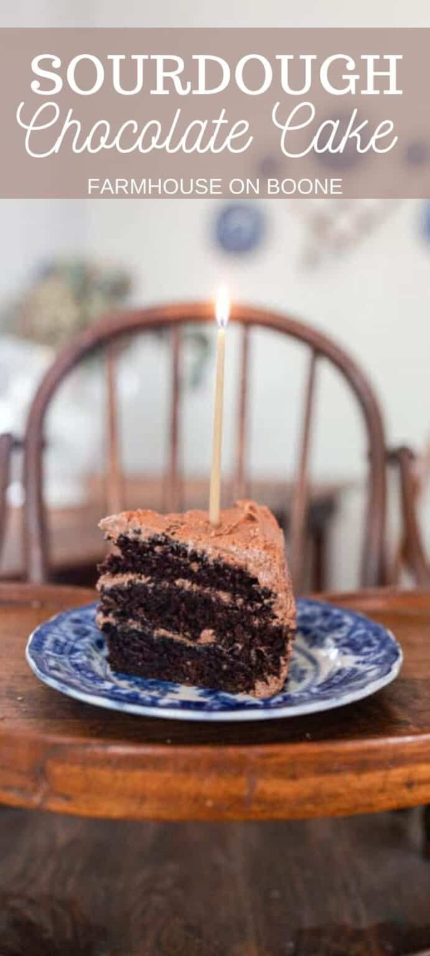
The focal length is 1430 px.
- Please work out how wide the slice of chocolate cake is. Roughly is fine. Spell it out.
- Four inches.
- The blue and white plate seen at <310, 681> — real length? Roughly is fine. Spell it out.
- Eight inches.
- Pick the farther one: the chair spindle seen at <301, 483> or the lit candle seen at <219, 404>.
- The chair spindle.
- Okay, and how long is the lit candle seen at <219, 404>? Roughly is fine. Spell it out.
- Five inches.
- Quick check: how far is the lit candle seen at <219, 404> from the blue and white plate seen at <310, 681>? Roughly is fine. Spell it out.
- Six inches.
